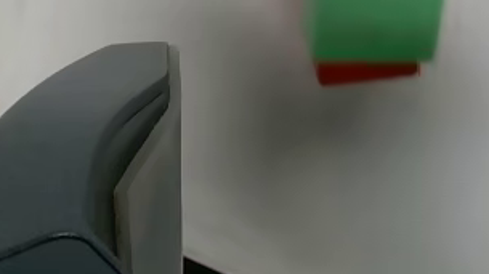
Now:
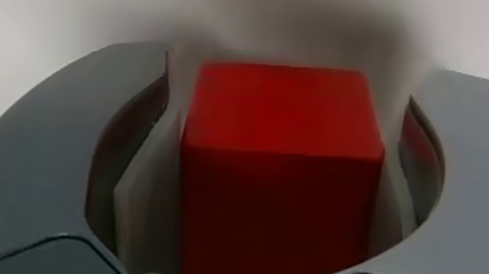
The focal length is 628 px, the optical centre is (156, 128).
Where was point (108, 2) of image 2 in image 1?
out of view
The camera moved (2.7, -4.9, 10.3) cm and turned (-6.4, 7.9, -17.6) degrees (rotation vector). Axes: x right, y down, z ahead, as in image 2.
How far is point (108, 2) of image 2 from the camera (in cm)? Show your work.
In image 1: out of view, so can't triangulate
Depth ≈ 17.2 cm
